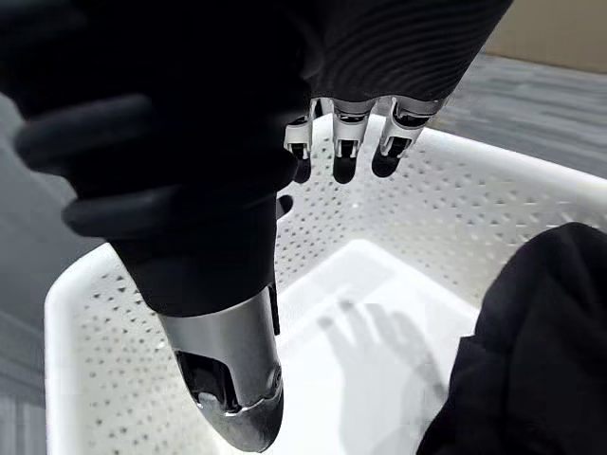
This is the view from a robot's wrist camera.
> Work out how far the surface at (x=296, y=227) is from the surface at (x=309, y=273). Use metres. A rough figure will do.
0.06 m.
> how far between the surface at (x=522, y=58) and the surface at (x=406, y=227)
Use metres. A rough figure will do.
0.15 m.
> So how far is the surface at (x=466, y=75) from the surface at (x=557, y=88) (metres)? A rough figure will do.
0.07 m.
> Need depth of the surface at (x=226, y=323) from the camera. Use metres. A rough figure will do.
0.06 m.
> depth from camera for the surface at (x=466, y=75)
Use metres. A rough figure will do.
0.25 m.
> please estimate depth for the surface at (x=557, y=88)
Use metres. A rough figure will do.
0.21 m.
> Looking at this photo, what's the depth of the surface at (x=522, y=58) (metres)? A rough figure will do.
0.21 m.
